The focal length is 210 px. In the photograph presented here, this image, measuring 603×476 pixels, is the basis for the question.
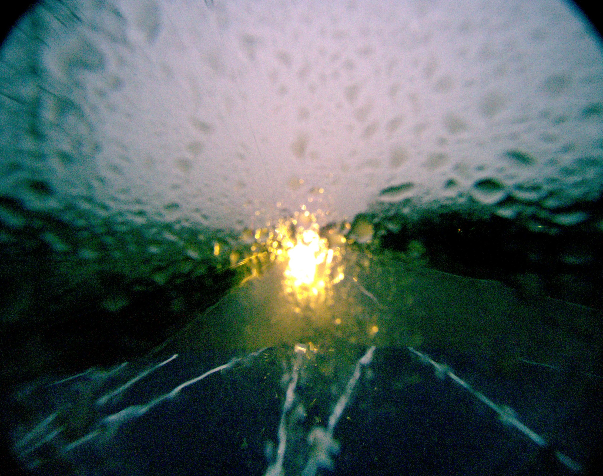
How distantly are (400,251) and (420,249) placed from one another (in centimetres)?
345

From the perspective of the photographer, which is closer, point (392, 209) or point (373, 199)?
point (392, 209)

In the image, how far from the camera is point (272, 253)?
75.3ft

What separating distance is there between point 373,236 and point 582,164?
70.2 metres

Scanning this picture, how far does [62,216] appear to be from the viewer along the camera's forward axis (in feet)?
35.4

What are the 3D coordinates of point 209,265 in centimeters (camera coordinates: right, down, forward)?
(-323, 87, 737)

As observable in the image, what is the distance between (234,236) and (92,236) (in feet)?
23.2

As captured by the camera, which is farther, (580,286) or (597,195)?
(597,195)

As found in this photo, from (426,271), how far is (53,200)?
18.6m

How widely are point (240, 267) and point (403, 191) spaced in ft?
99.2

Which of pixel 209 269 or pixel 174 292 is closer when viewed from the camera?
pixel 174 292

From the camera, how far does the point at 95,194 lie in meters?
10.7

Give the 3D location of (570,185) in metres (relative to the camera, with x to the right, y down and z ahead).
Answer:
(13.91, -2.85, 10.99)

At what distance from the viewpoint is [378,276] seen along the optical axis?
8.75 metres

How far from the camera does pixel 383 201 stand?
33.4m

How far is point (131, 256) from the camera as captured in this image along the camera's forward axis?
1898 inches

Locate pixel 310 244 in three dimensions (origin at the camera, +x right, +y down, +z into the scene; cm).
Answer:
(91, 51, 2465)

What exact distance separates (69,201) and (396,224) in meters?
28.8

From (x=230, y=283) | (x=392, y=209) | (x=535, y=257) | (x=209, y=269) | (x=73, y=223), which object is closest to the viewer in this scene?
(x=209, y=269)

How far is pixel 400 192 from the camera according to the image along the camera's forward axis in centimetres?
3088

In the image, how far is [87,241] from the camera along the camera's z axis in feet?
35.5

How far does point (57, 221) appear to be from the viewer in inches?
423

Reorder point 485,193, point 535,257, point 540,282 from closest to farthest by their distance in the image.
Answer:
1. point 540,282
2. point 535,257
3. point 485,193
